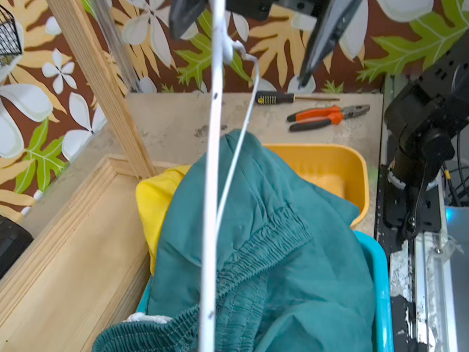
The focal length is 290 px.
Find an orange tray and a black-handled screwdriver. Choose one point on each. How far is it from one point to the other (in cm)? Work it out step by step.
Orange tray: at (331, 166), depth ~ 50.4 cm
Black-handled screwdriver: at (265, 96), depth ~ 69.6 cm
Offset across the image ~ 19.7 cm
Depth offset = 69.6 - 50.4 = 19.2 cm
Total distance = sqrt(offset across the image**2 + depth offset**2) = sqrt(19.7**2 + 19.2**2) = 27.5 cm
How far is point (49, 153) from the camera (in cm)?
74.6
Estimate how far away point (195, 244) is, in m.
0.318
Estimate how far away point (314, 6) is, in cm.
21.5
